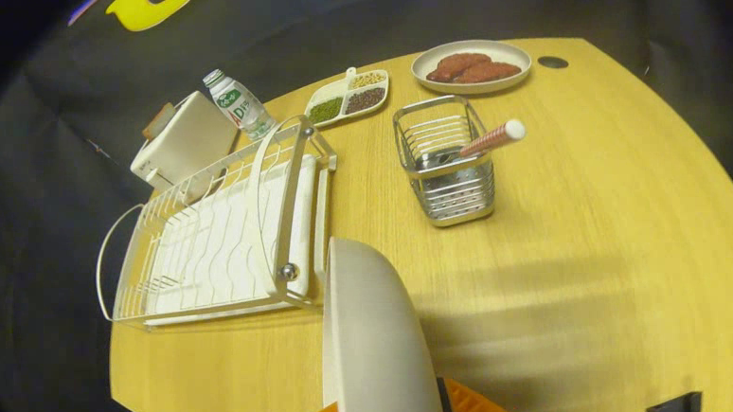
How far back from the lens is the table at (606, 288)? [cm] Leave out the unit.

19.9

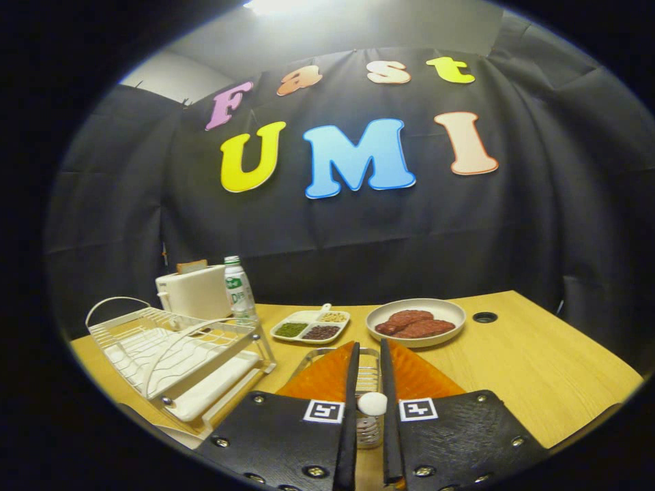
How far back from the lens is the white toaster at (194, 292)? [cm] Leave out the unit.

44.9

